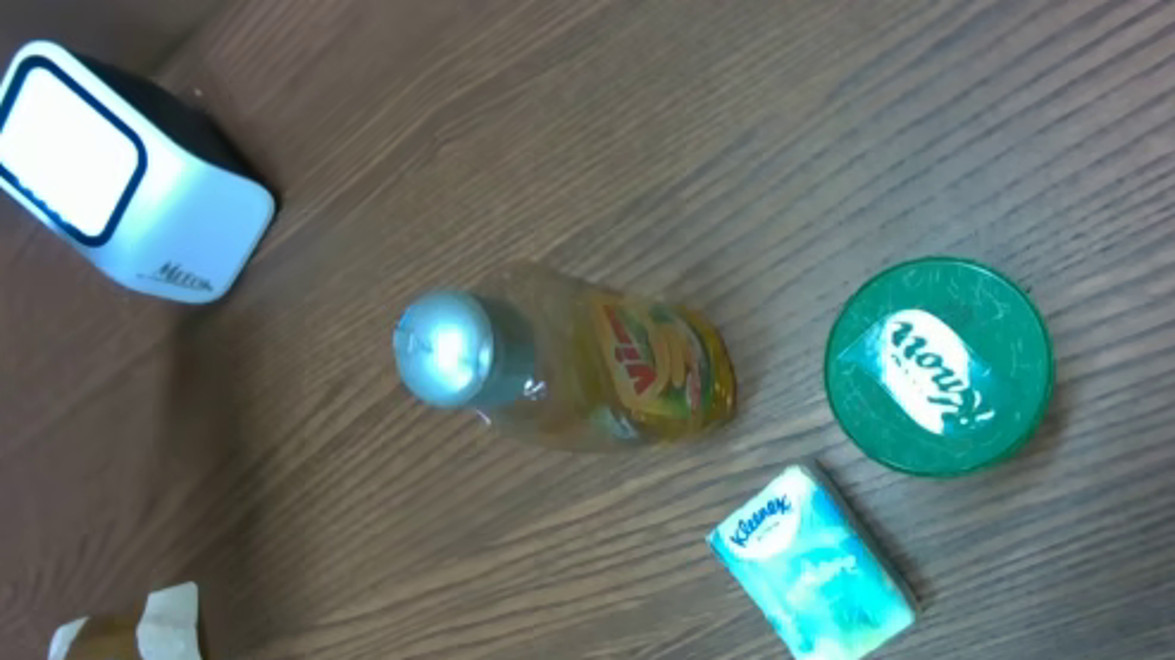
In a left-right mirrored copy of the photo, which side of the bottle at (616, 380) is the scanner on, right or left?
right
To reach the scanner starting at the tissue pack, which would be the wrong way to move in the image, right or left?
right
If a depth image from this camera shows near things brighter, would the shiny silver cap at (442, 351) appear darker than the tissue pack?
no
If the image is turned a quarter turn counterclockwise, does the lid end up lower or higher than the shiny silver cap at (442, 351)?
higher
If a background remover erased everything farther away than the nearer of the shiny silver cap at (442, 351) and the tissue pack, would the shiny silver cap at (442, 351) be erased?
no
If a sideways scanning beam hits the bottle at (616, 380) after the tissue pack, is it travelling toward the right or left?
left
